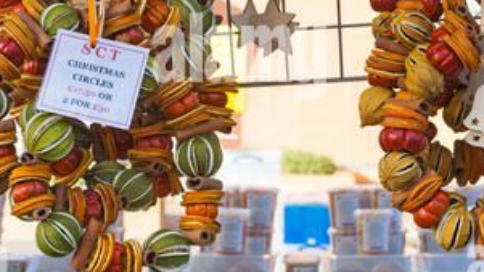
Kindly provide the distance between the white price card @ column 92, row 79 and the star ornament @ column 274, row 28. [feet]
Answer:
1 foot.
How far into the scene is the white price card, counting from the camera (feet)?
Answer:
5 feet.
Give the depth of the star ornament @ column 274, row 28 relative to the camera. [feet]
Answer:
5 feet.
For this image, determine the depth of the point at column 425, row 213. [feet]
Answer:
5 feet.
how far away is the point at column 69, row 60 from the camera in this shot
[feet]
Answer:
5 feet.
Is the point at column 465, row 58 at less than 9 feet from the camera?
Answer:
Yes.
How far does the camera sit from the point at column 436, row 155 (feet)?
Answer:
5 feet.
